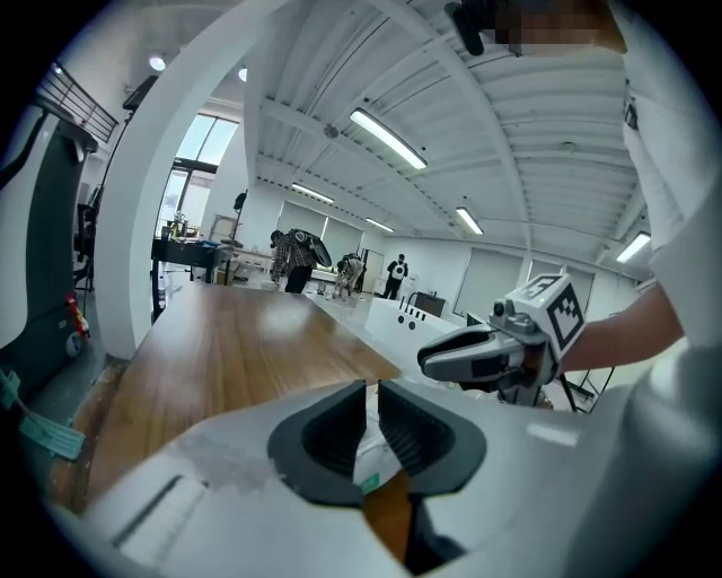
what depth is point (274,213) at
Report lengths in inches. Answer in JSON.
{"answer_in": 177.5}
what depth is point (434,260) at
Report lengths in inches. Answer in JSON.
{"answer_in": 191.8}
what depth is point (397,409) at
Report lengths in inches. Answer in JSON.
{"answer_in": 3.2}
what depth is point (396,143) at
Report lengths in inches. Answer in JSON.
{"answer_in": 63.9}
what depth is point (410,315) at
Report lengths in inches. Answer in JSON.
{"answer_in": 86.2}
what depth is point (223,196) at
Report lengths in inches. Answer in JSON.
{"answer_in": 148.8}
